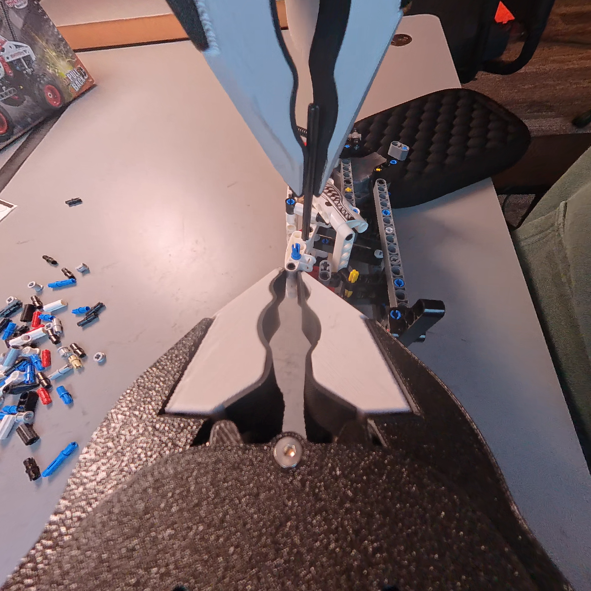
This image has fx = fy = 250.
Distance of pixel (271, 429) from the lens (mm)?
~172 millimetres
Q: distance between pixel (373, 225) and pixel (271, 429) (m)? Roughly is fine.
~0.16 metres
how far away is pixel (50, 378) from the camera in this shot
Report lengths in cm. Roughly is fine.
~20 centimetres
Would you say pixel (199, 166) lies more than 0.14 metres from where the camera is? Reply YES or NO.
YES
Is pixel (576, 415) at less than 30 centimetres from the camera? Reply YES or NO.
YES
